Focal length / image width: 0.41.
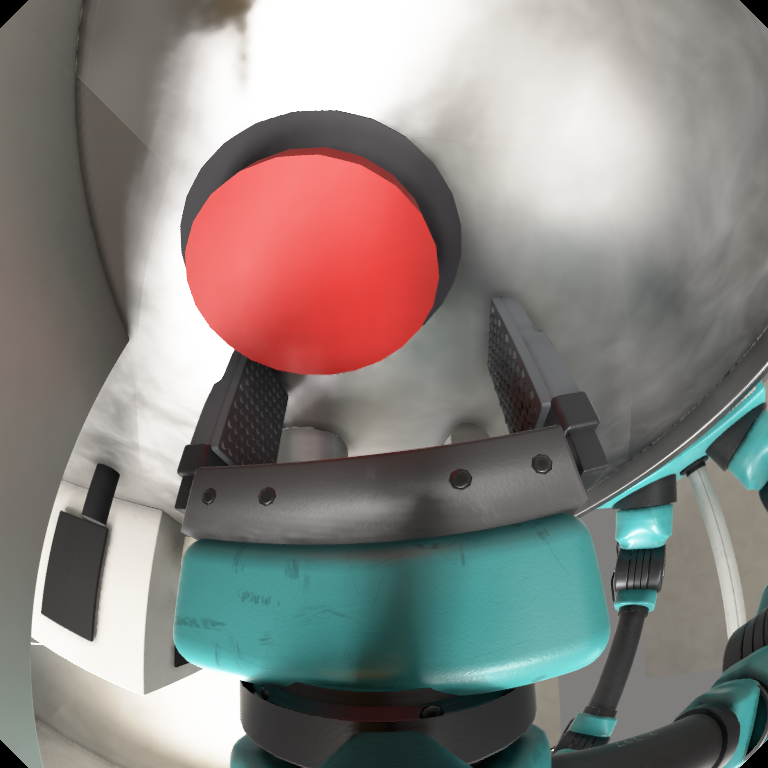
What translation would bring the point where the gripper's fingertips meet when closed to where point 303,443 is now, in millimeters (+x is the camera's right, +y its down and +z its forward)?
(-40, 45, 33)

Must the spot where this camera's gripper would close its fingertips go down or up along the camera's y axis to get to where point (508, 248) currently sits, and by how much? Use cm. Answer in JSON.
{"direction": "up", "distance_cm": 3.3}

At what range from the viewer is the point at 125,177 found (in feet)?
0.20

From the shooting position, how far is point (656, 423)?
0.20 metres

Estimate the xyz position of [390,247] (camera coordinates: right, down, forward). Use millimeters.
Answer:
(2, -33, 71)

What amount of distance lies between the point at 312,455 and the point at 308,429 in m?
0.02

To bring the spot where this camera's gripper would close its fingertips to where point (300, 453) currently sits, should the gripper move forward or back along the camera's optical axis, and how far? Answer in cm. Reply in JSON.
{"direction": "forward", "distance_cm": 2.8}

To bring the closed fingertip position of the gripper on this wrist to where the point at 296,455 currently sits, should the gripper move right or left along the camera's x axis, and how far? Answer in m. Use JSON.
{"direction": "left", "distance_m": 0.043}

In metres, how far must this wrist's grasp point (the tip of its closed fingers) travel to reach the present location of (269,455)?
0.06

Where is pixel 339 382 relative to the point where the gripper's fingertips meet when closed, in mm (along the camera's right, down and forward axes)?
(-18, 12, 15)

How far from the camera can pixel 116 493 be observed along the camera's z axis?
30.3 cm

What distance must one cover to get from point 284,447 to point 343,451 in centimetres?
3.5

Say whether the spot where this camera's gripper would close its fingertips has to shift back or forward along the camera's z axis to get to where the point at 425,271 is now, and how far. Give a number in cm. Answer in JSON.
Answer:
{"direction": "back", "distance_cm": 5.4}

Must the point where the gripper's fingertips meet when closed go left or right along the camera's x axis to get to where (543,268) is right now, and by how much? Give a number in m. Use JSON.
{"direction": "right", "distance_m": 0.062}

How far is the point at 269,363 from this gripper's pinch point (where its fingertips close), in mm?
47

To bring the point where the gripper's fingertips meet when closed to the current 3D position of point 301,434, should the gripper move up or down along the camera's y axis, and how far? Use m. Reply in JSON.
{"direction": "down", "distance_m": 0.041}

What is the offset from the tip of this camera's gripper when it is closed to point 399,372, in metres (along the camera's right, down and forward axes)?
(0.010, 0.008, 0.011)

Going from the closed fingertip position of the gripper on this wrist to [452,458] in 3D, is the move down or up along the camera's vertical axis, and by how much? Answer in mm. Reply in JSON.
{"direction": "down", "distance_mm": 29}

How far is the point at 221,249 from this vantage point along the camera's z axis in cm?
6.7
